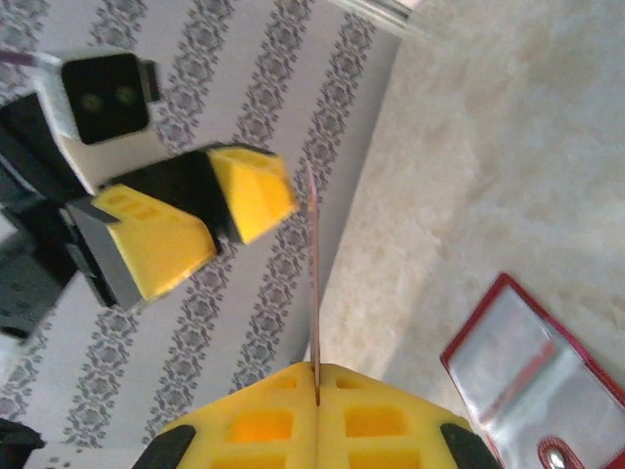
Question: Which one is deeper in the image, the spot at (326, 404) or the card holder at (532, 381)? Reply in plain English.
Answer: Of the card holder at (532, 381) and the spot at (326, 404), the one with the larger depth is the card holder at (532, 381).

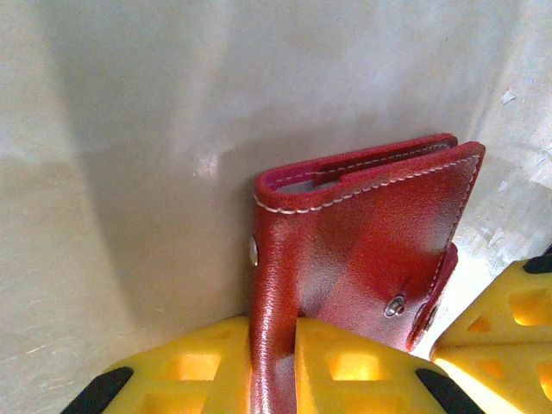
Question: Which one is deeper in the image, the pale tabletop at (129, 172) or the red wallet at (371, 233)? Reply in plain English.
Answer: Of the red wallet at (371, 233) and the pale tabletop at (129, 172), the one with the larger depth is the red wallet.

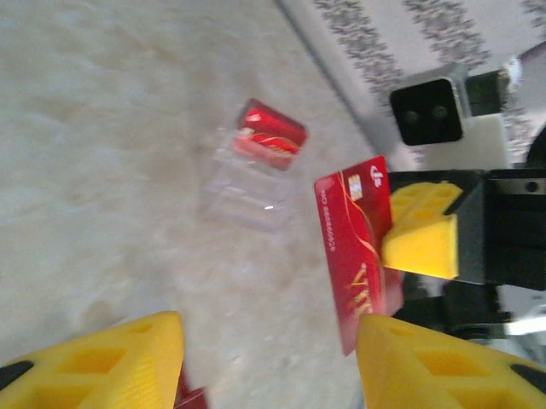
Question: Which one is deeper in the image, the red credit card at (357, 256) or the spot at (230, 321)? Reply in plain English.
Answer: Of the spot at (230, 321) and the red credit card at (357, 256), the one with the larger depth is the spot at (230, 321).

